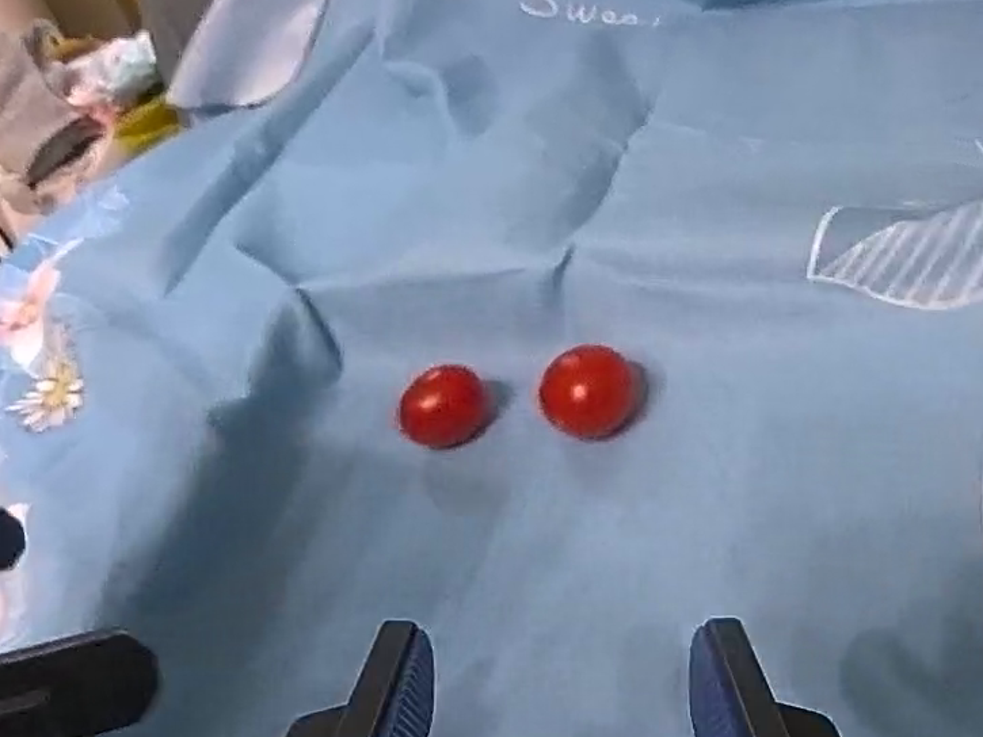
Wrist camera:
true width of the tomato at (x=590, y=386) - 3.1 cm
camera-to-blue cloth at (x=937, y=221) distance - 23.9 cm
